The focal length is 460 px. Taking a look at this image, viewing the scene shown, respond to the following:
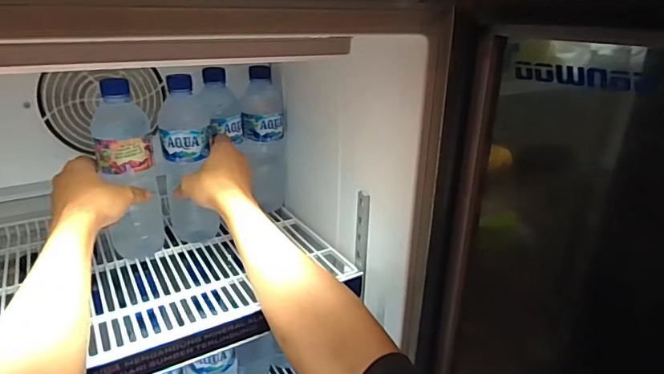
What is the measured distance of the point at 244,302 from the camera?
0.52 m

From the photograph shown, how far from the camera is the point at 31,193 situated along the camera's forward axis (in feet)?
2.15

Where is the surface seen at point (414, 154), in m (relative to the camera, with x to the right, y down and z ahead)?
(0.085, -0.033, 0.470)

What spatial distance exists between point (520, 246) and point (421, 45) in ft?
1.49

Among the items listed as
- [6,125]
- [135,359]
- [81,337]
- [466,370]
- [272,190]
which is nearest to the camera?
[81,337]

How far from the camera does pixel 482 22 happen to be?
375mm

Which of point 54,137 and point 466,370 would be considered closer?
point 54,137

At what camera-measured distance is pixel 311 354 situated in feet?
1.24

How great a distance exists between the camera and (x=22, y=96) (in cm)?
55.3

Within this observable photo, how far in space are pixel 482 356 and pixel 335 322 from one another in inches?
21.77

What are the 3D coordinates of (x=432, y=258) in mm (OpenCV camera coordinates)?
(102, 72, 464)

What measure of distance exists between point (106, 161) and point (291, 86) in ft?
0.89

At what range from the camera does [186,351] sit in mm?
437

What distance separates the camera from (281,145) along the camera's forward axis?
72.5cm

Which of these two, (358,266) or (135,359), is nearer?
(135,359)

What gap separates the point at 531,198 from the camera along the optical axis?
35.24 inches

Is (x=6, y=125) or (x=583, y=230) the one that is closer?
(x=6, y=125)

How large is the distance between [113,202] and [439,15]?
37.3cm

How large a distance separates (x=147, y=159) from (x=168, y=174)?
6.3 cm

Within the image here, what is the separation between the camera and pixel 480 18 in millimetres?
374

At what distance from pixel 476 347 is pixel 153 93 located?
0.68 metres

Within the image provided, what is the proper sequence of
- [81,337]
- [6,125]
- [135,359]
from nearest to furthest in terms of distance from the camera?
[81,337], [135,359], [6,125]

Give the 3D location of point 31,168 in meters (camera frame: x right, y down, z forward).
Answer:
(-0.387, -0.023, 0.589)
